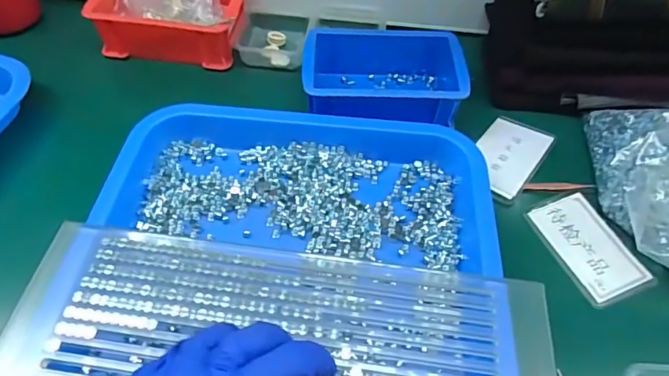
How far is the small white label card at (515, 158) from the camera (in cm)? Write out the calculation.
Opposite edges: (534, 128), (492, 191)
Physical size ≈ 7.1 cm
Size in the image = sqrt((534 - 492)^2 + (191 - 128)^2) = 76 px
Focal length ≈ 470 px
Depth = focal length * physical size / size in the image = 470 * 7.1 / 76 = 43.9 cm
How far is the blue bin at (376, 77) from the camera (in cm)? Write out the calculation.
Opposite edges: (301, 74), (469, 79)
Physical size ≈ 16.4 cm
Size in the image = sqrt((469 - 301)^2 + (79 - 74)^2) = 168 px
Depth = focal length * physical size / size in the image = 470 * 16.4 / 168 = 45.9 cm
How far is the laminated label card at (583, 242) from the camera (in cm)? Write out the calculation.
Opposite edges: (545, 202), (628, 296)
Physical size ≈ 10.2 cm
Size in the image = sqrt((628 - 545)^2 + (296 - 202)^2) = 125 px
Depth = focal length * physical size / size in the image = 470 * 10.2 / 125 = 38.4 cm
